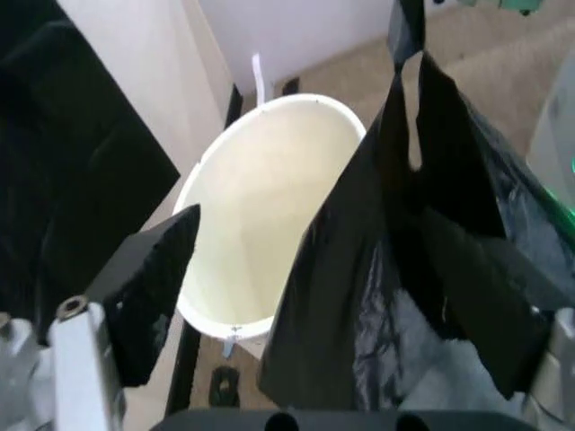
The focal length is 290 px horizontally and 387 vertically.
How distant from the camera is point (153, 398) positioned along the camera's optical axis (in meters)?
0.484

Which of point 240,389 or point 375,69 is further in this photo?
point 375,69

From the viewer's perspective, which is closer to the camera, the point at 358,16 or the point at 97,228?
the point at 97,228

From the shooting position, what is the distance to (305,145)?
427mm

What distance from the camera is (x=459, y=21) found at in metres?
0.759

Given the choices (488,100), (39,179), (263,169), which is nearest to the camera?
(39,179)

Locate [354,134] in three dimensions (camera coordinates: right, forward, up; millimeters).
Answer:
(78, 334, 71)

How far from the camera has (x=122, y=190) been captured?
0.435m

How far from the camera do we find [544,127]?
381mm

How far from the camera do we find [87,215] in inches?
15.07

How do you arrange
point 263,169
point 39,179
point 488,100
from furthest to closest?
point 488,100 → point 263,169 → point 39,179

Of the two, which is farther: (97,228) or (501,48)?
(501,48)

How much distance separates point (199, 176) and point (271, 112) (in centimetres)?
12.3

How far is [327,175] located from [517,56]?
0.543 meters

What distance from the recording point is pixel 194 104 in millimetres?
716

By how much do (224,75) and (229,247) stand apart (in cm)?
59.1

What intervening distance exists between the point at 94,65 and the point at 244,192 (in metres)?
0.236

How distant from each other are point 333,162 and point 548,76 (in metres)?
0.522

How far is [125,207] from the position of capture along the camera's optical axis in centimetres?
44.1

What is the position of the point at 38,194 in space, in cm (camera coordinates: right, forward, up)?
(-27.7, 32.2, 1.9)

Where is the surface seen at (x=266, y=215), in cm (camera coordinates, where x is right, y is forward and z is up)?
(-3.2, 47.3, 0.3)

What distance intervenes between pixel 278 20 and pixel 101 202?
0.629 metres

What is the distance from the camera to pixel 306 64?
89.9 cm
